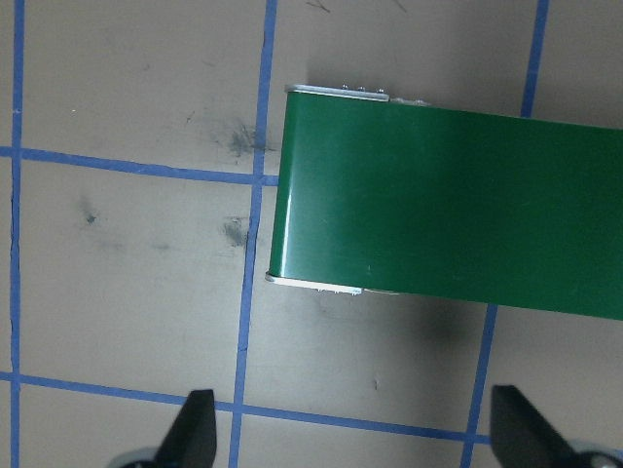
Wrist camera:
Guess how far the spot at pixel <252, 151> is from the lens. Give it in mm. Roughly 429 mm
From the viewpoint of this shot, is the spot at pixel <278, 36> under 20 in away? Yes
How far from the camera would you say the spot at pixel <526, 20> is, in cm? Roughly 40 cm
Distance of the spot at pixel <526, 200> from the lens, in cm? Roughly 35 cm
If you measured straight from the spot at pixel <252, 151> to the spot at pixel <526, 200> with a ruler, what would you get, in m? Roughly 0.24 m
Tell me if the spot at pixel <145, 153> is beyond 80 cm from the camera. No
